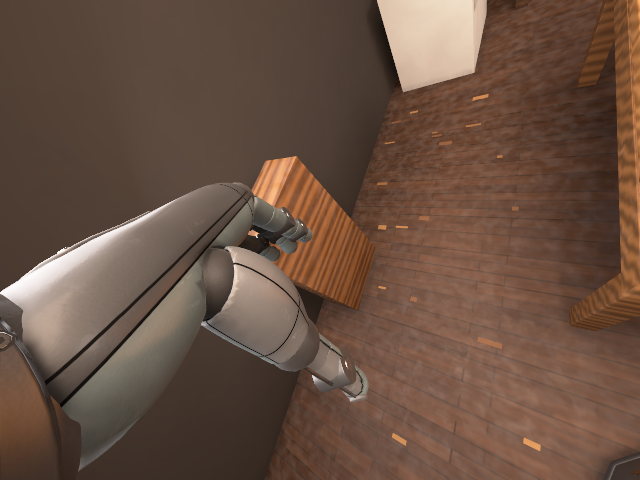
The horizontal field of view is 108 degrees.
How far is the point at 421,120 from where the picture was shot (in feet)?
5.67

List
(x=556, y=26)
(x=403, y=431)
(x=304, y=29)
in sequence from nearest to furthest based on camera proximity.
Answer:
(x=403, y=431) → (x=304, y=29) → (x=556, y=26)

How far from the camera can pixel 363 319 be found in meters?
1.34

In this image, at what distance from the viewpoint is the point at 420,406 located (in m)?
1.04

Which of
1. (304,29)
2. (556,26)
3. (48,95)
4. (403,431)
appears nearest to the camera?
(48,95)

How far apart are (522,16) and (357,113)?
4.431ft

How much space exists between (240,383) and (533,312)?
1.30 metres

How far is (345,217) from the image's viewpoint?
45.52 inches

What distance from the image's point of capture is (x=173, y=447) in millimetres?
854

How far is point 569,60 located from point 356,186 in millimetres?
1371

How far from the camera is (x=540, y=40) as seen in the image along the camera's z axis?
149.2cm

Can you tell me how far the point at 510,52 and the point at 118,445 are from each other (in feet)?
9.19

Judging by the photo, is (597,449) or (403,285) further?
(403,285)

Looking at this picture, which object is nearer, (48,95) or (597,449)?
(48,95)

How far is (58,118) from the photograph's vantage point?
55.9 centimetres

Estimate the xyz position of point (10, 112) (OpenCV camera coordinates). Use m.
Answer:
(-0.665, -0.274, 0.505)

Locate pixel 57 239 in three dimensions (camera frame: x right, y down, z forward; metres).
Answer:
(-0.645, -0.001, 0.578)

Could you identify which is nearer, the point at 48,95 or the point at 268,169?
the point at 48,95

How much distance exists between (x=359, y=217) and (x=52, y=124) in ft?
4.69

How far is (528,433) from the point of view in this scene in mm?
850

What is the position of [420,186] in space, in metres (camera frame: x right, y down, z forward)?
(0.642, -0.342, 1.503)

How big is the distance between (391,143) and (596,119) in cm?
104.0

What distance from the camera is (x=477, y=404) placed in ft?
3.12
